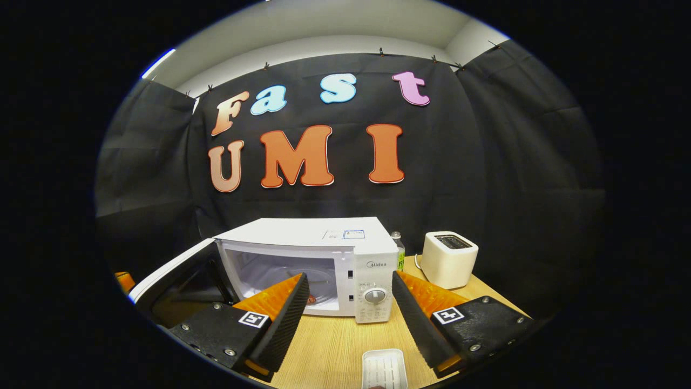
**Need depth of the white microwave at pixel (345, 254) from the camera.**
30.0 cm, roughly.

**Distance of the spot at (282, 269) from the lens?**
I'd say 50.7 cm.

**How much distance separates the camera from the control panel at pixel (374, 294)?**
26.9 cm or so.

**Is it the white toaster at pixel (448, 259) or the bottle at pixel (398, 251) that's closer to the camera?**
The bottle is nearer the lens.

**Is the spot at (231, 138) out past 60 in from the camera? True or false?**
false

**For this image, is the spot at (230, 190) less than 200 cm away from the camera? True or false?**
true

